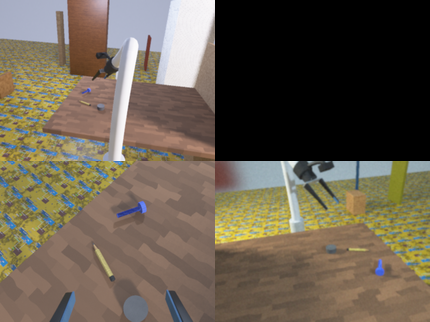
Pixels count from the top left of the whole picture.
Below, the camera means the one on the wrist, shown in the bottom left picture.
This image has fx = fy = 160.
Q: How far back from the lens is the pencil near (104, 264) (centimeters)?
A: 34.1 centimeters
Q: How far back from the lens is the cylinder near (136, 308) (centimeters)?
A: 28.4 centimeters
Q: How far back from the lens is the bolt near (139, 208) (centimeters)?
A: 38.6 centimeters
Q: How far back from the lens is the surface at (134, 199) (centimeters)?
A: 42.1 centimeters
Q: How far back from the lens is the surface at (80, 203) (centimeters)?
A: 121.4 centimeters
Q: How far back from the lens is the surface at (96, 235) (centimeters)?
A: 38.5 centimeters
